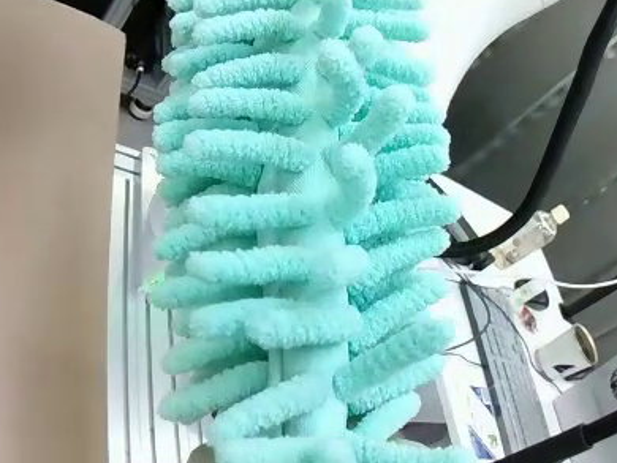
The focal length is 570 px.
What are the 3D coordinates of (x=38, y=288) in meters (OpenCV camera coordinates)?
(-0.236, 0.048, 0.460)

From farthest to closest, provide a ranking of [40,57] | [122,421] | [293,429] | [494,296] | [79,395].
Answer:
[494,296], [40,57], [122,421], [79,395], [293,429]

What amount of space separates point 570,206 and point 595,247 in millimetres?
206

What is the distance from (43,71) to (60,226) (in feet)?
0.789

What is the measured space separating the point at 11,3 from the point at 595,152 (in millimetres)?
2124

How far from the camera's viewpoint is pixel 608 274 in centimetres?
200.0

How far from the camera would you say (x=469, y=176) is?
8.240ft

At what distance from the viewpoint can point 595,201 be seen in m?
2.085

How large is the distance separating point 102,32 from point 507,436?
84.1 centimetres

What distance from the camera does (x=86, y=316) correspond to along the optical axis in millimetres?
477

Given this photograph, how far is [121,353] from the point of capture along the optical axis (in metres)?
0.572

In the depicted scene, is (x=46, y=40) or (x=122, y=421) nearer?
(x=122, y=421)

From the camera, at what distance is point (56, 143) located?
1.900 ft

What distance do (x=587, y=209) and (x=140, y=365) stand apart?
2.014m

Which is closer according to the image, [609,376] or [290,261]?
[290,261]

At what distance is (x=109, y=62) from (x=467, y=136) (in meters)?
2.086

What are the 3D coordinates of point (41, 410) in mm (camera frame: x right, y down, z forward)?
(-207, 137, 395)

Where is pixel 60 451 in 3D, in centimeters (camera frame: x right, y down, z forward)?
(-18.9, 16.6, 38.4)

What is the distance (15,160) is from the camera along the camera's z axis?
525mm

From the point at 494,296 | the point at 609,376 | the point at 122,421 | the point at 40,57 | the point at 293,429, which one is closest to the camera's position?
the point at 293,429

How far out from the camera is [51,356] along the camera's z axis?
1.408 ft

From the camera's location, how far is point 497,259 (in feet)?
3.461

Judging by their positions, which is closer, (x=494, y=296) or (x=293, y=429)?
(x=293, y=429)
